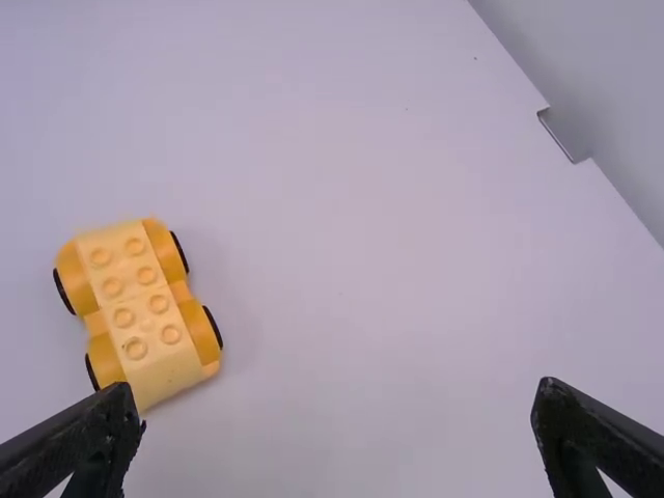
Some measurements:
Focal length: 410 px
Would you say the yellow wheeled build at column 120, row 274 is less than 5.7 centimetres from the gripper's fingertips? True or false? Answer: false
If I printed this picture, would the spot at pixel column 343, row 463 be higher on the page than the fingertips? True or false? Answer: false
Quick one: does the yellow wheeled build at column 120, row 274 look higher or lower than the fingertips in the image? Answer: higher
